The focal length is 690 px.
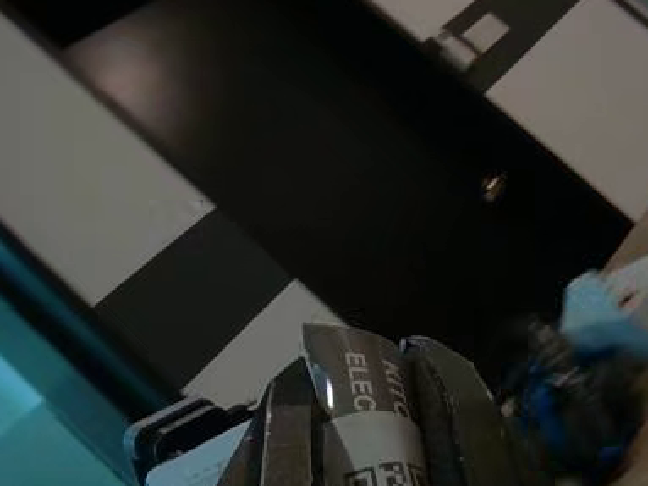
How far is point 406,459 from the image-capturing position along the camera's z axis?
0.258 ft

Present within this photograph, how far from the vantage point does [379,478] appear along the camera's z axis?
76mm

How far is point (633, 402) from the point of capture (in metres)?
0.551

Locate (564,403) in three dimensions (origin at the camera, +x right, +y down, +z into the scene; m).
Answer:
(0.190, 0.127, 0.541)

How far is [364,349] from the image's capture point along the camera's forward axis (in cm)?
9.5

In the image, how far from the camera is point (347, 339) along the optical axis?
97 millimetres

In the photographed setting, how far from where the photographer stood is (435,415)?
8.3 centimetres

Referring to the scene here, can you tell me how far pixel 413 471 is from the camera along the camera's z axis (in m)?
0.078

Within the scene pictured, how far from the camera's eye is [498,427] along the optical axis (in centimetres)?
7.8

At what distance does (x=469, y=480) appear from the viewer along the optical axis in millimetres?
71
